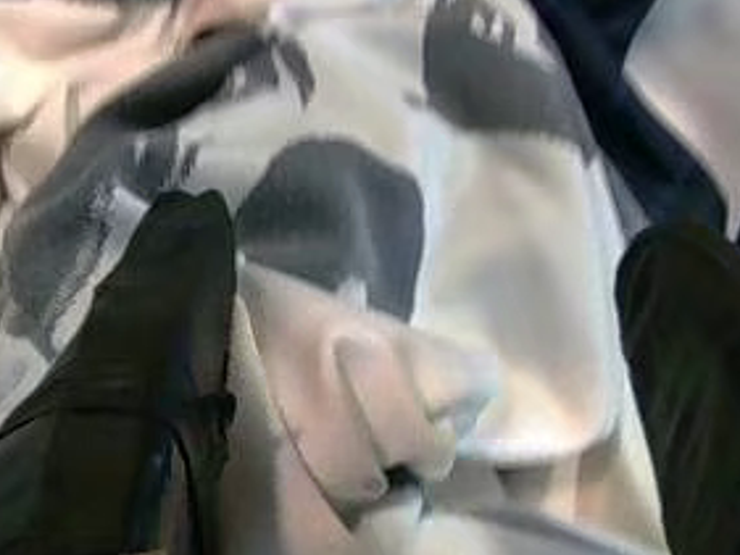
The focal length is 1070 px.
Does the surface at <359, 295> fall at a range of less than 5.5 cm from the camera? no
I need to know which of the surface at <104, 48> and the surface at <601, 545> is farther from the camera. the surface at <104, 48>
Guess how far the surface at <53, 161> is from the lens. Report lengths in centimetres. 14 cm
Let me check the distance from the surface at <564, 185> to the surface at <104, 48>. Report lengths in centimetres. 7 cm
